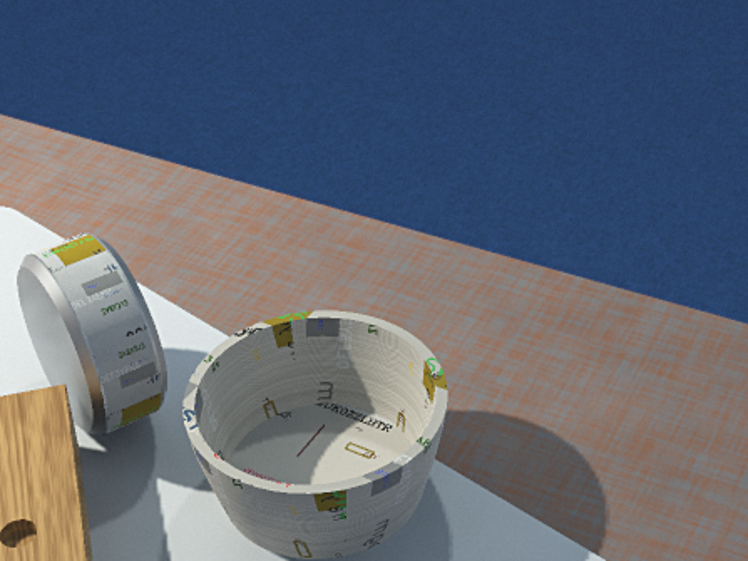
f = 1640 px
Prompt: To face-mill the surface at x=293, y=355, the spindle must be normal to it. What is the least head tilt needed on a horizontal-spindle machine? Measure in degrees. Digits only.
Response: 12

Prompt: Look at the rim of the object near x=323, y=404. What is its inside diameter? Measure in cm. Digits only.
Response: 9.9

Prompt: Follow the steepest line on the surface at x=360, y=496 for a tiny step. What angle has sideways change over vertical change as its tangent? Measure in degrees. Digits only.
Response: 9

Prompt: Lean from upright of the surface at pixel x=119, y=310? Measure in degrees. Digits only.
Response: 47

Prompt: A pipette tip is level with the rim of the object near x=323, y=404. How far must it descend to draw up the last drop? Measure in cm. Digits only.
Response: 4.2

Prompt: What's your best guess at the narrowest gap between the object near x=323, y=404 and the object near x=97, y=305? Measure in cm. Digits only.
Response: 1.7

